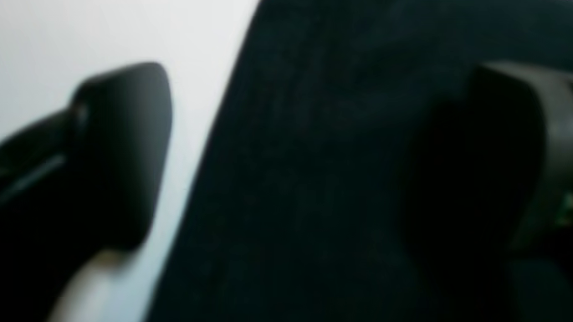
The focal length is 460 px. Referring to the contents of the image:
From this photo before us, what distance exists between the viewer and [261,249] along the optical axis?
101 mm

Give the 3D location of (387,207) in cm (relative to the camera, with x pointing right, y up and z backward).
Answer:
(2.3, -1.1, -10.3)

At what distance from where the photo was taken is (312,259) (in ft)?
0.332

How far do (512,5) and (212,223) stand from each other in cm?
9.2

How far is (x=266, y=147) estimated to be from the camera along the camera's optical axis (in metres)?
0.105

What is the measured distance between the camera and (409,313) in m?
0.100

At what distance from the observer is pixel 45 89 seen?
0.131m

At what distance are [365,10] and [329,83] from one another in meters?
0.021

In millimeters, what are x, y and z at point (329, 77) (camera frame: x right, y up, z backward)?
(11, 20, -107)

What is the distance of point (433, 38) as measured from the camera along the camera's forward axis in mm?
109

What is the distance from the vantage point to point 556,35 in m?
0.110

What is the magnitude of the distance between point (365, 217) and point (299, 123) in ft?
0.085

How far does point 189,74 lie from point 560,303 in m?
0.106

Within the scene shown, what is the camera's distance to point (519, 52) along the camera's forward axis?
10.9 cm

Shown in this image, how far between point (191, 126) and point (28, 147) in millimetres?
43

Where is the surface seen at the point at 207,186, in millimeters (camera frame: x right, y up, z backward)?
(-17, -5, -105)

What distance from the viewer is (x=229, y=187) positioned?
104mm
